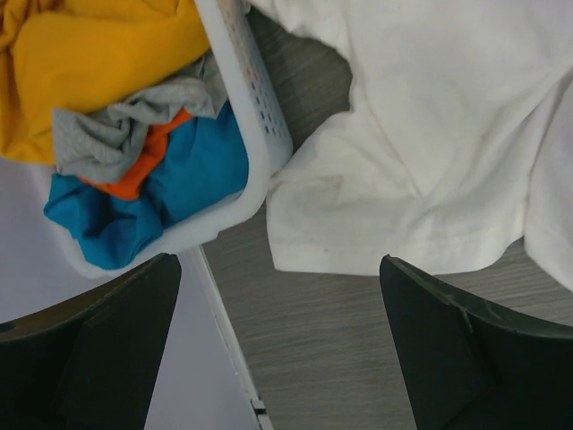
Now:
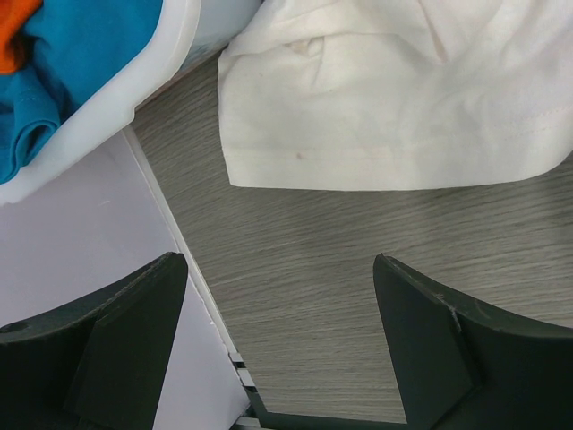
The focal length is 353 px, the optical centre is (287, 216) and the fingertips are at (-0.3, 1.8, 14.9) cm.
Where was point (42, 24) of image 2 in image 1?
[162, 176]
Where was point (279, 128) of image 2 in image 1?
[311, 230]
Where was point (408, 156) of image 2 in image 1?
[399, 252]
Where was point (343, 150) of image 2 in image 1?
[356, 246]
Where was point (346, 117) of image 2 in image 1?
[358, 225]
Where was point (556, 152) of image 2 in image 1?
[496, 251]
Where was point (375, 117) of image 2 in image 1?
[378, 225]
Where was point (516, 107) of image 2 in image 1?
[468, 224]
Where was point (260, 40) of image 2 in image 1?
[298, 175]
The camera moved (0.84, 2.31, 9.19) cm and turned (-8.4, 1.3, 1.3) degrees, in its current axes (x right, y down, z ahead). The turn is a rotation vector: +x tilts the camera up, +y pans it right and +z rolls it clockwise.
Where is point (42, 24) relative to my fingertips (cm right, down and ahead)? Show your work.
Match in image 1: (162, 176)
Lens distortion: small
Corrected for the turn = (162, 176) rotated by (8.4, -1.3, -1.3) degrees = (148, 125)
Parallax in x = 148 - 42 = 106 px
Pixels from centre = 148 - 287 = -139 px
Depth = (focal length * move right - pixels from centre * move ahead) / parallax = (353 * 0.84 - (-139) * 9.19) / 106 = (296.52 - (-1277.41)) / 106 = 1573.93 / 106 = 14.8 cm
Right of the camera: about -10.4 cm
Down from the camera: about -8.1 cm
Offset = (right, down, depth) - fingertips = (-10.4, -8.1, 14.8) - (-0.3, 1.8, 14.9) = (-10.1, -9.9, -0.1) cm
Is that point where the fingertips would close? no
